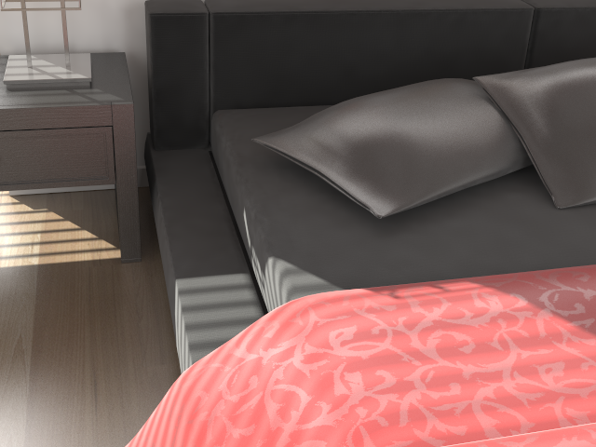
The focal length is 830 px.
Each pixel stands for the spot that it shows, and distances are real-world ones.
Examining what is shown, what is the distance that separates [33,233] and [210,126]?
1.80ft

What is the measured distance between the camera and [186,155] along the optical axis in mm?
2219

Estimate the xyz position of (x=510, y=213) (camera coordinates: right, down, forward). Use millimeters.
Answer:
(449, -21, 1734)

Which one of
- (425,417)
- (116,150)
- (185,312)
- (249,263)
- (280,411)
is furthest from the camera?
(116,150)

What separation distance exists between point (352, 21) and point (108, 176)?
0.76 metres

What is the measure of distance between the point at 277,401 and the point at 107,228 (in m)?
1.15

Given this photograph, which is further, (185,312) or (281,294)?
(185,312)

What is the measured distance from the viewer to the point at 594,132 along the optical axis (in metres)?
1.81

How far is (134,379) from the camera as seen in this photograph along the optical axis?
5.57 feet

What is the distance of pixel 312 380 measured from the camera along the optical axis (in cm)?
122

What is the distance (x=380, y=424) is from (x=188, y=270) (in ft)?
2.31

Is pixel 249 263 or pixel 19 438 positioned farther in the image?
pixel 249 263

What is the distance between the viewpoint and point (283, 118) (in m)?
2.16

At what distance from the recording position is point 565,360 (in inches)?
49.4

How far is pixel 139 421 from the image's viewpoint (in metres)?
1.59

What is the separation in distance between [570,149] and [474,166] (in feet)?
0.74

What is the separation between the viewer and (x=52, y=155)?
1.91m

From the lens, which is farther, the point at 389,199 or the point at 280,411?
the point at 389,199

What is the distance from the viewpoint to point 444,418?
3.71ft

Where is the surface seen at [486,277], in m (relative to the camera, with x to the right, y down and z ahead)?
(0.33, 0.09, 1.46)

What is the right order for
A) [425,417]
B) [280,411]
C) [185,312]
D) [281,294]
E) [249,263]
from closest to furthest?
[425,417]
[280,411]
[281,294]
[185,312]
[249,263]

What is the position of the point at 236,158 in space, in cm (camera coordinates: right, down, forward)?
(-14, -15, 193)

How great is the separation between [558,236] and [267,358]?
0.70m
